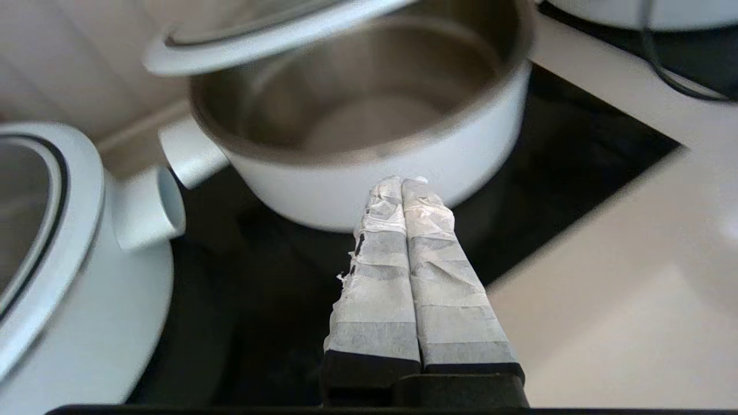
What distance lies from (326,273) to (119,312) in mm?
160

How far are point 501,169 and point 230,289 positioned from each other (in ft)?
0.923

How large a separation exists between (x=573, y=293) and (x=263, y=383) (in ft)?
0.820

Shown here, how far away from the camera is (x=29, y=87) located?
416mm

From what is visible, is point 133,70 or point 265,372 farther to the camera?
point 133,70

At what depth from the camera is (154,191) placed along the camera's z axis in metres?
0.303

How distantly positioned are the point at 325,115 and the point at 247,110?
0.090 metres

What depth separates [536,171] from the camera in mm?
363

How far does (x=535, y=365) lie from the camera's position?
0.265 metres

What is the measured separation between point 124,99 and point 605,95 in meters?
0.577

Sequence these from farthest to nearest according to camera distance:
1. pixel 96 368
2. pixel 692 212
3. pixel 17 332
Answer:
pixel 692 212
pixel 96 368
pixel 17 332

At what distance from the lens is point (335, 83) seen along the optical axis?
0.467 metres

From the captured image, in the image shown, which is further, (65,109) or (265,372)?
(65,109)

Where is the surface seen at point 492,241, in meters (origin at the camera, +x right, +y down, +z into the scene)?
(0.107, 0.025, 0.328)

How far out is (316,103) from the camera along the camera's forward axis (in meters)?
0.460

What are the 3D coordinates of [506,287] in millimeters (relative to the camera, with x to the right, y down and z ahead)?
(110, 60, 301)

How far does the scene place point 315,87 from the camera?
46.5 cm

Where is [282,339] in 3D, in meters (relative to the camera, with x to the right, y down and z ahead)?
(-0.070, 0.102, 0.303)

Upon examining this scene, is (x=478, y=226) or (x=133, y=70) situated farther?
(x=133, y=70)

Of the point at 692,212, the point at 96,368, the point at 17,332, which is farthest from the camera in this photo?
the point at 692,212

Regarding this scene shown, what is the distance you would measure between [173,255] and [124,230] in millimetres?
84

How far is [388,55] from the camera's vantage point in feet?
1.533

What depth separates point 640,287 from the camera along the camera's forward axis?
0.934 ft
